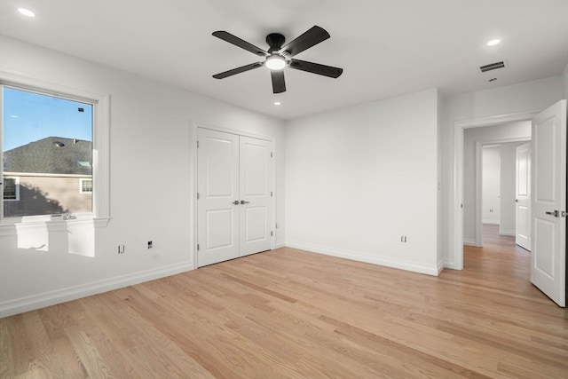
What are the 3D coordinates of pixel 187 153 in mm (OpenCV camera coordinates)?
(-1450, -548, 3930)

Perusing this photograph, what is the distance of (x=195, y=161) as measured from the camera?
4.00m

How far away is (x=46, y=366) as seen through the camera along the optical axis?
1834 mm

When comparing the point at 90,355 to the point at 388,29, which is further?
the point at 388,29

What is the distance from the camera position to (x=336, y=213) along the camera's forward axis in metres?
4.80

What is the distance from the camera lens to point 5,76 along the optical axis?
2.50 meters

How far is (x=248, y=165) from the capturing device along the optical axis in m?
4.86

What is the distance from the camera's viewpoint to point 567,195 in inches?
115

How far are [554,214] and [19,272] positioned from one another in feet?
18.3

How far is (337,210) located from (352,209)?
302mm

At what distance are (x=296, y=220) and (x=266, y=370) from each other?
372cm

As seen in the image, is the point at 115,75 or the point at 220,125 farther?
the point at 220,125

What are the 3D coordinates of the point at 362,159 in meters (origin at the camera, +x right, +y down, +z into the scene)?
(1.35, -0.52, 4.50)

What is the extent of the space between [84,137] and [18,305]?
184cm

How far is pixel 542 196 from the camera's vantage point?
309cm

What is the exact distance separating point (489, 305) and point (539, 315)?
38 centimetres

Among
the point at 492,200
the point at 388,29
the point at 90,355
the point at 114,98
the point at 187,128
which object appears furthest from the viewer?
the point at 492,200

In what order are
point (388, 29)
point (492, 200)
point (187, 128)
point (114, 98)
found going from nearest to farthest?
point (388, 29)
point (114, 98)
point (187, 128)
point (492, 200)

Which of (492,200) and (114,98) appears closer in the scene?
(114,98)

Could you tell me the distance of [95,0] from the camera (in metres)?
2.04

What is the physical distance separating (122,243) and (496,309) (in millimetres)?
4238

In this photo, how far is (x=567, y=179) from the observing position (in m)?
2.89

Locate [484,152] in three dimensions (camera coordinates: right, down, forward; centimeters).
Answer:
(673, -125, 878)
